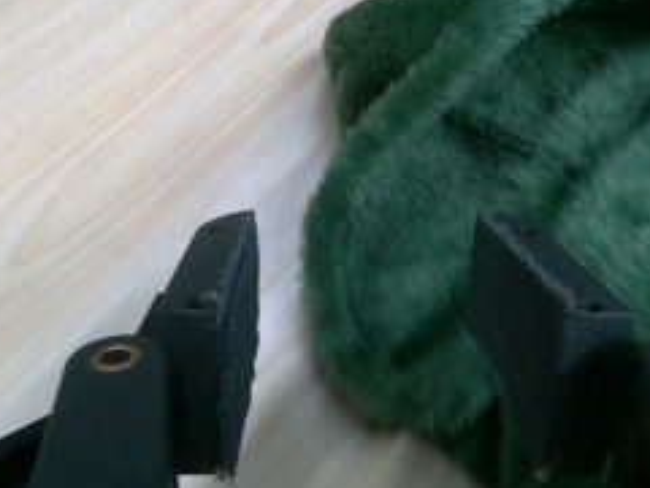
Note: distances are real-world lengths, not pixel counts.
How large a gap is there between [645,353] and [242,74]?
14.3 centimetres

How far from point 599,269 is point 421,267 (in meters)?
0.038

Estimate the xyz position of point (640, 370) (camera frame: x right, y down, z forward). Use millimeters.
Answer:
(36, 14, 68)

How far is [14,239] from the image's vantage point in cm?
15.0

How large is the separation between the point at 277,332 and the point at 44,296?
58 millimetres

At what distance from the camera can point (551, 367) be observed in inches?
2.95

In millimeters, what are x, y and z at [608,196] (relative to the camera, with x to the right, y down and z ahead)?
(58, -10, 122)

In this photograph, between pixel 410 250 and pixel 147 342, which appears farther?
pixel 410 250

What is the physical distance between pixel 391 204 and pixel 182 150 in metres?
0.066

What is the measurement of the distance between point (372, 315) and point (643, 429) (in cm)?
7.0

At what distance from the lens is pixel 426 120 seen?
0.129 metres

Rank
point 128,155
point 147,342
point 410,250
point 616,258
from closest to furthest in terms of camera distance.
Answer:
point 147,342 < point 616,258 < point 410,250 < point 128,155

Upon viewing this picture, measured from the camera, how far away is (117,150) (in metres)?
0.165

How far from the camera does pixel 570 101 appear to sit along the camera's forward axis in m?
0.153

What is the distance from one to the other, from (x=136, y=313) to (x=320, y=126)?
0.074 meters

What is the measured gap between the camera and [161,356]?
69mm

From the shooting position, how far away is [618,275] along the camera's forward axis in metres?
0.113

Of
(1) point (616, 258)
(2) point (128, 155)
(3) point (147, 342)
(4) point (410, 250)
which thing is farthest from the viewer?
(2) point (128, 155)

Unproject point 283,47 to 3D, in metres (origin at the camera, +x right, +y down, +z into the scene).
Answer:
(-0.014, -0.063, 0.187)

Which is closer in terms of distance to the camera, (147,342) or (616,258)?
(147,342)

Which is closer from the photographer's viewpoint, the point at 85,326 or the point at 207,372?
the point at 207,372

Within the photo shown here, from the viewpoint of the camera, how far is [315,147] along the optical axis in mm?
169

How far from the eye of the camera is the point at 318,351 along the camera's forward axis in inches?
5.56
